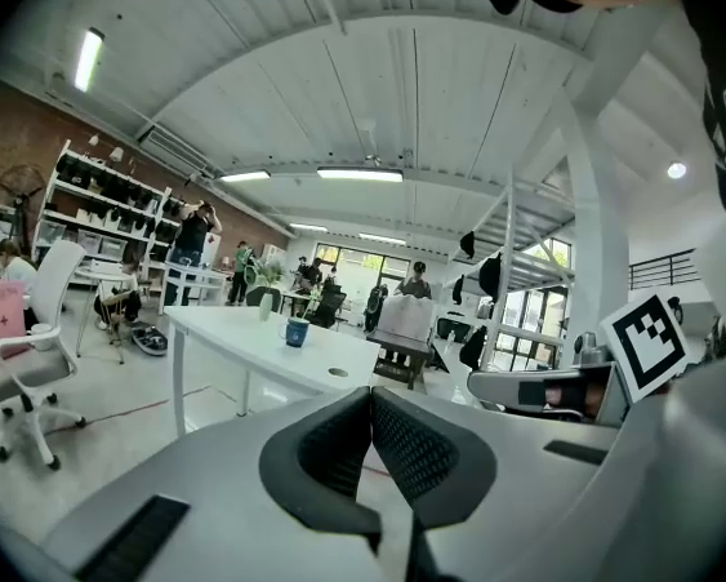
closer: the surface at 370,263 or the surface at 495,143: the surface at 495,143
real distance the surface at 455,125 to the surface at 370,263: 13.4 ft
the surface at 294,174 camera range: 11.1 ft
the surface at 450,236/the surface at 484,244 farther from lens: the surface at 450,236
